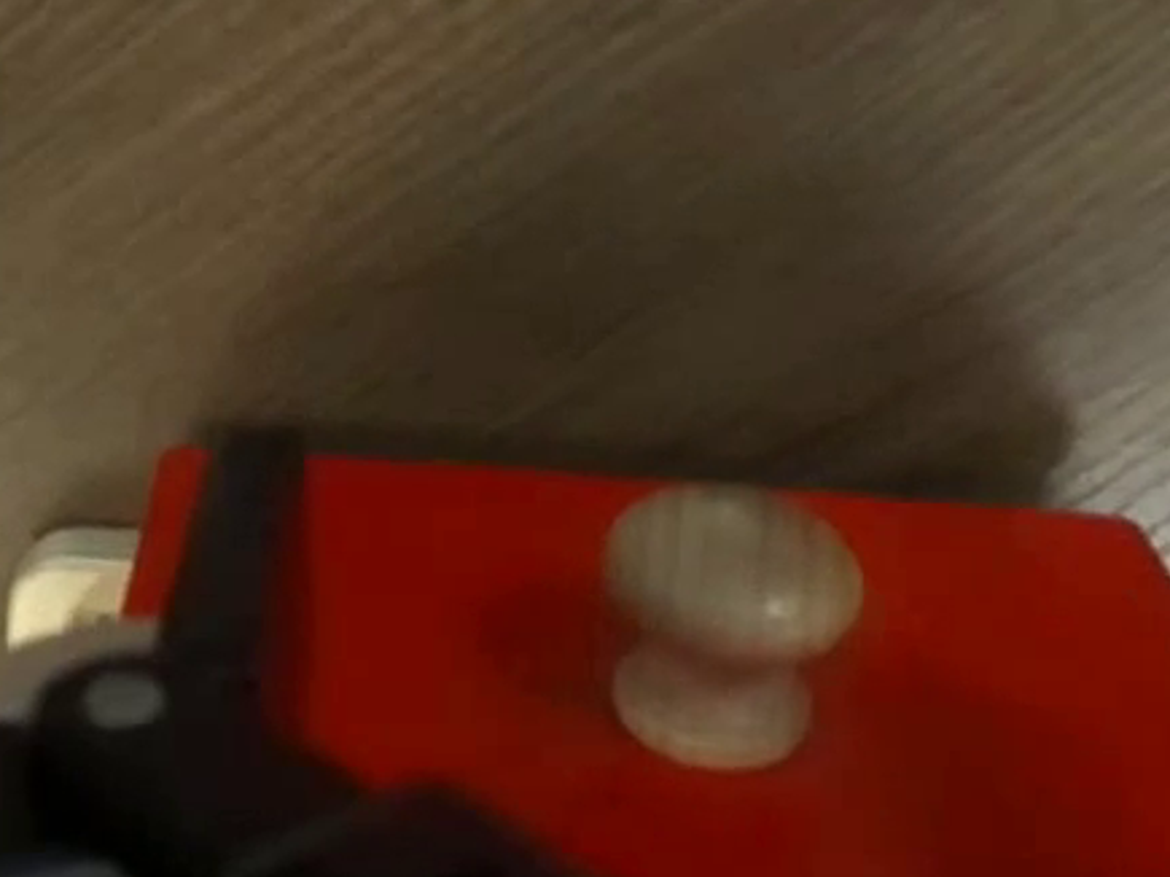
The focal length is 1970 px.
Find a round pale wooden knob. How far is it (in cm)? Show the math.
Position in the image: (703, 665)
Opposite edges: (641, 626), (848, 626)
Size in pixels = 848 − 641 = 207 px
Actual size ≈ 1.9 cm
Distance = focal length × actual size ÷ size in pixels = 1970 × 1.9 ÷ 207 = 18.1 cm
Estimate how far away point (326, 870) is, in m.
0.095
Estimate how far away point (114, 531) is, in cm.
24.3
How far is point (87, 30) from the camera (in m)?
0.217
